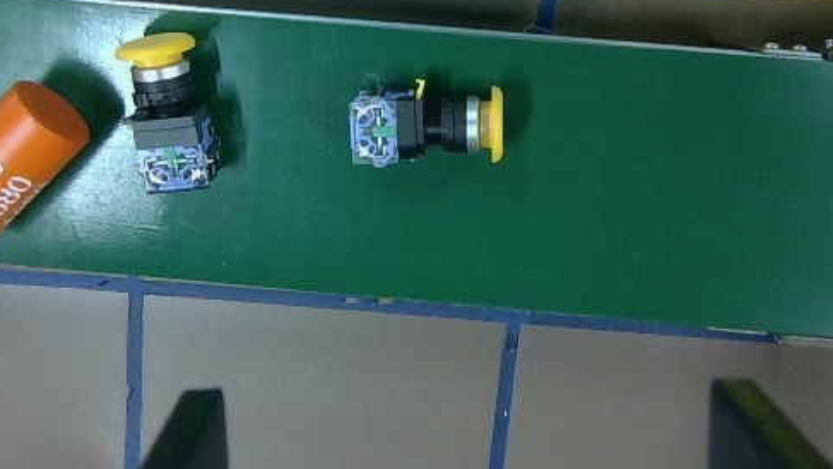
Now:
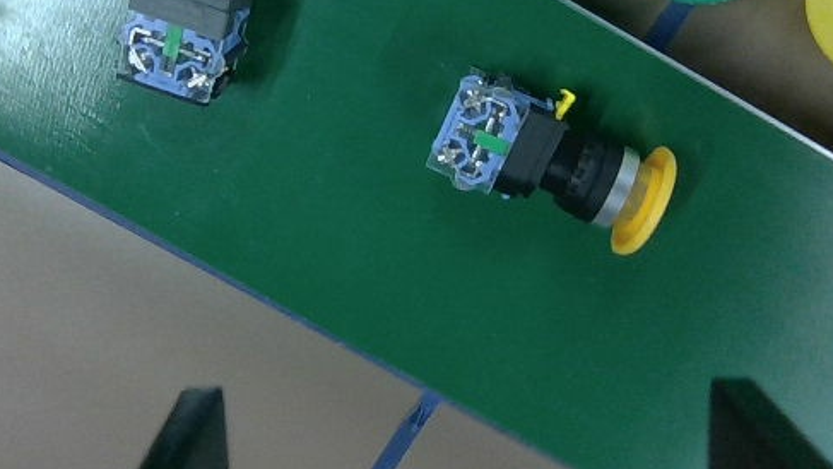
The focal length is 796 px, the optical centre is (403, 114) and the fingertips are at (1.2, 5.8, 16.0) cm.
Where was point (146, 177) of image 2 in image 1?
[195, 249]
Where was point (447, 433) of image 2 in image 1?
[535, 345]
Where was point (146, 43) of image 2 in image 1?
[156, 166]
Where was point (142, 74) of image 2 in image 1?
[162, 185]
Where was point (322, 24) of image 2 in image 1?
[258, 107]
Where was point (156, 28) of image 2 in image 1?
[158, 154]
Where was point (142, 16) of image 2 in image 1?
[147, 151]
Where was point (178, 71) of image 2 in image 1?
[182, 173]
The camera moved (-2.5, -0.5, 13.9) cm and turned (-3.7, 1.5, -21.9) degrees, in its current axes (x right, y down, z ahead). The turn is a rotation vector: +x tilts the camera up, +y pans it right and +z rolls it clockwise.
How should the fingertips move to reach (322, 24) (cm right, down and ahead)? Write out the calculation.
Same point in image 1: (258, 107)
Lens distortion: too large to triangulate
Depth ≈ 27.8 cm
Right of the camera = (x - centre x) × depth / focal length = (322 - 403) × 27.8 / 796 = -2.8 cm
Down from the camera = (y - centre y) × depth / focal length = (24 - 114) × 27.8 / 796 = -3.1 cm
From the fingertips = (right, down, depth) - fingertips = (-2.8, -3.1, 27.8) - (1.2, 5.8, 16.0) = (-4.0, -8.9, 11.8) cm
Is that point where the fingertips would close? no
